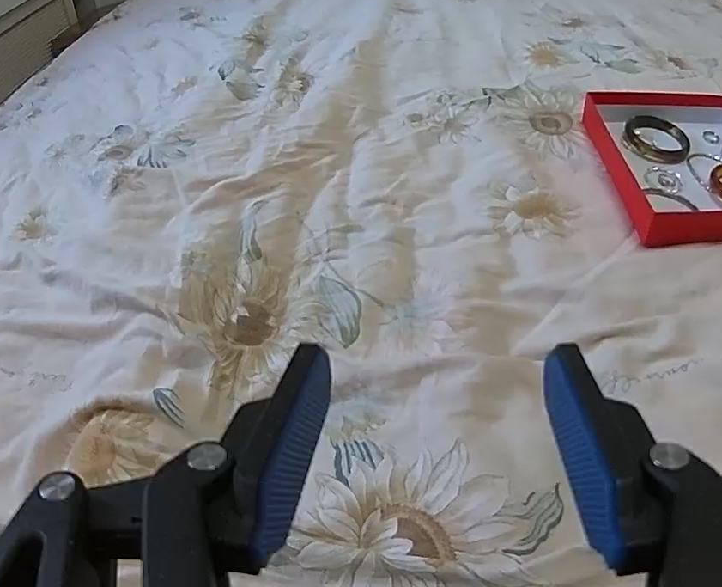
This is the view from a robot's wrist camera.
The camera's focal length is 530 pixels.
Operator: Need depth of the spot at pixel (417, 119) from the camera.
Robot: 57.5 centimetres
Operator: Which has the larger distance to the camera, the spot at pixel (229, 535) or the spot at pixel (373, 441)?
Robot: The spot at pixel (373, 441)
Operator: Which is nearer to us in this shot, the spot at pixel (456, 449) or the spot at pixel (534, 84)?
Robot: The spot at pixel (456, 449)
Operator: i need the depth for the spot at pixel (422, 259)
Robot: 43.1 centimetres
